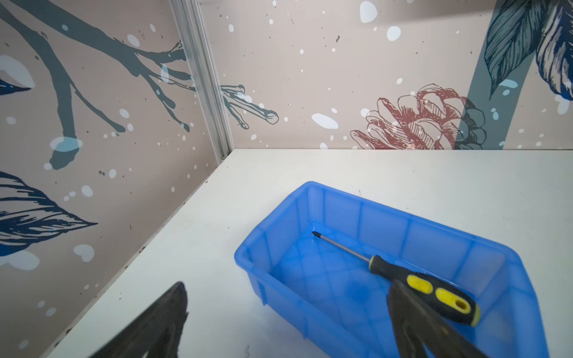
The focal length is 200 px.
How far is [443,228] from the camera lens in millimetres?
179

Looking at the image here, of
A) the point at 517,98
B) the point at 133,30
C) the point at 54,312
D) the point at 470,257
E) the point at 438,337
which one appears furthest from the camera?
the point at 517,98

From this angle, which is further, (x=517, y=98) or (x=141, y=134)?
(x=517, y=98)

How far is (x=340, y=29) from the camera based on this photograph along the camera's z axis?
38.8cm

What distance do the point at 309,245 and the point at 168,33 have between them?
445 mm

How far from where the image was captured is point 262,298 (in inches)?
7.38

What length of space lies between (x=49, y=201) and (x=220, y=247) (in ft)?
0.659

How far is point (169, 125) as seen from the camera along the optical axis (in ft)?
1.297

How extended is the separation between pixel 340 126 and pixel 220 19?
336 mm

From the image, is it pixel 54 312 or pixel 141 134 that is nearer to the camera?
pixel 54 312

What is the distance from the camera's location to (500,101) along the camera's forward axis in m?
0.388

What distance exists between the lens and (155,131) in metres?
0.365

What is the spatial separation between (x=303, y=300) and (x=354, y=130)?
40.6 centimetres

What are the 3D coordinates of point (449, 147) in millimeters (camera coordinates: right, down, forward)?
(363, -58, 443)

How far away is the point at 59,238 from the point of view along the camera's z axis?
0.241 metres

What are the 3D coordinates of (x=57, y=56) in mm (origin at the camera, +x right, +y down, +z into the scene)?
(-268, -131, 235)

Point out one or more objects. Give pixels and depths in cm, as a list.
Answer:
- screwdriver [403, 275]: 18.9 cm
- bin [341, 211]: 24.1 cm

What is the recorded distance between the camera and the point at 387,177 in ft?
1.150
